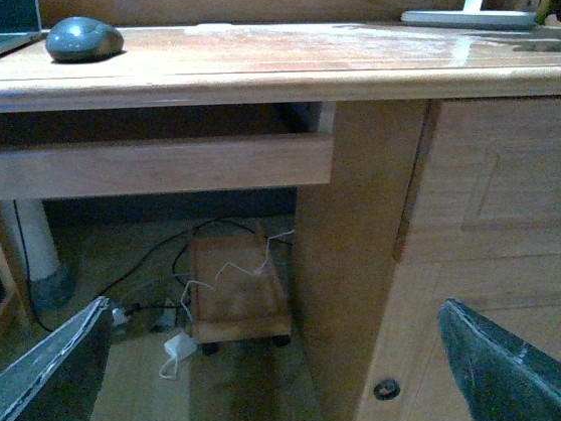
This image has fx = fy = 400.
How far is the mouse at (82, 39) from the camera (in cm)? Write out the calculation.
True span ≈ 7.8 cm
Endpoints: (46, 39), (123, 39)
Apparent span = 123 − 46 = 77 px
Distance from the camera = focal length × true span / apparent span = 400 × 7.8 / 77 = 40.5 cm
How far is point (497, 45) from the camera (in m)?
0.463
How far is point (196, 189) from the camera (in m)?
0.376
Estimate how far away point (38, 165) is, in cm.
35.1
